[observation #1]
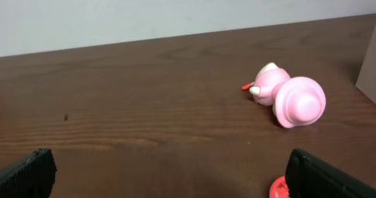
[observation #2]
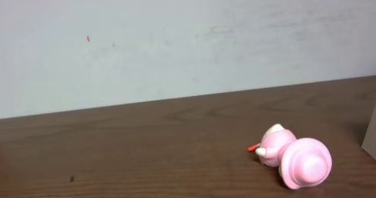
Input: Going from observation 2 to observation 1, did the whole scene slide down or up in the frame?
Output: up
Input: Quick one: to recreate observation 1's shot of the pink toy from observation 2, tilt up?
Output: no
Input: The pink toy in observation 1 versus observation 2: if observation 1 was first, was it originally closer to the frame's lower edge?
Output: no
